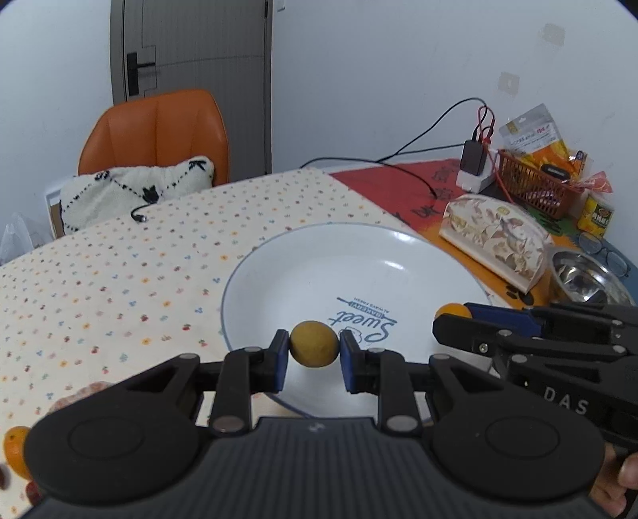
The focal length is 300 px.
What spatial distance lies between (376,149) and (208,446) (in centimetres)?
113.7

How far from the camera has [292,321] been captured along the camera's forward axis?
23.8cm

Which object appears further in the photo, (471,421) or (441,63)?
(441,63)

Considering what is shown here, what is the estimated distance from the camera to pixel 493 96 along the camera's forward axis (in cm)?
59.1

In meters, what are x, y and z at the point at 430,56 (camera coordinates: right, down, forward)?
(0.350, -0.642, 0.689)

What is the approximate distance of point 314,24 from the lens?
1025mm

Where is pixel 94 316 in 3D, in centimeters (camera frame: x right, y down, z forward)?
(-21.7, 4.9, 22.9)

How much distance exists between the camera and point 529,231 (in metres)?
0.266

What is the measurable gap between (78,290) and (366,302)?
0.312 metres

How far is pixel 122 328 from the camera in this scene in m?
0.222

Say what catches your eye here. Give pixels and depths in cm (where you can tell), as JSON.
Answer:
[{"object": "red basket", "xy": [530, 184], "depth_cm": 49.7}, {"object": "orange chair", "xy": [159, 132], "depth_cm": 73.1}, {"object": "pinkish peel", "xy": [85, 393]}, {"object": "white plate", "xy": [302, 275], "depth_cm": 27.1}, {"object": "small yellow-brown fruit", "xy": [313, 344], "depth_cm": 14.0}]

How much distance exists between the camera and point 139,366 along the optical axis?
0.194m

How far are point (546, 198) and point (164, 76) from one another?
167.6cm

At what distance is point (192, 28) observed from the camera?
1.075 meters

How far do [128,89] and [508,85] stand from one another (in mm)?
1612

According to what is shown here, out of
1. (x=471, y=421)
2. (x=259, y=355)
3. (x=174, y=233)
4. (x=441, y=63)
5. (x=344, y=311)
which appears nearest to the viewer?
(x=471, y=421)

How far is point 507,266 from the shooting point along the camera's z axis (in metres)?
0.289

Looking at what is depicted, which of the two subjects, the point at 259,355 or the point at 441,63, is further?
the point at 441,63
